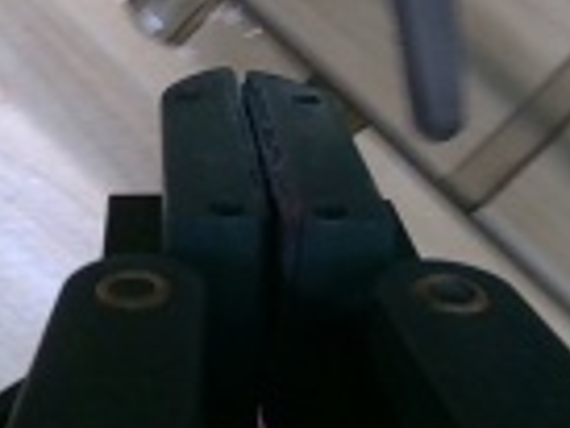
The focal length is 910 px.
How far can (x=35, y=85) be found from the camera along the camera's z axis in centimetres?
19.1

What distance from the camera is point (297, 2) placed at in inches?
7.61

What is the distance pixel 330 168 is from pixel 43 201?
122mm

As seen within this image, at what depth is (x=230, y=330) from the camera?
0.08m

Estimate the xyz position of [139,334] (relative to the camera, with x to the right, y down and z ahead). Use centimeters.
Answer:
(-1.1, 0.9, 6.8)

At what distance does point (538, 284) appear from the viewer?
21.1 centimetres

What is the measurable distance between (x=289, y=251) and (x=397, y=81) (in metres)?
0.12

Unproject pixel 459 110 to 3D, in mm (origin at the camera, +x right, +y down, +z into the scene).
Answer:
(25, -15, 135)

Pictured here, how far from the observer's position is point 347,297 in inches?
3.23

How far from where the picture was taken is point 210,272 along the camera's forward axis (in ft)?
0.27

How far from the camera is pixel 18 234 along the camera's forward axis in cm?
19.7

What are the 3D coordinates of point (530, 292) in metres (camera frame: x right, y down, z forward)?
(0.053, 0.017, 0.212)

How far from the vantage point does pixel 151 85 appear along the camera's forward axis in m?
0.19

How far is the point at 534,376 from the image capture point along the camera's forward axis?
0.07 meters

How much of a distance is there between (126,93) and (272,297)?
119mm

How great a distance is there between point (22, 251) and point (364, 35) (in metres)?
0.09
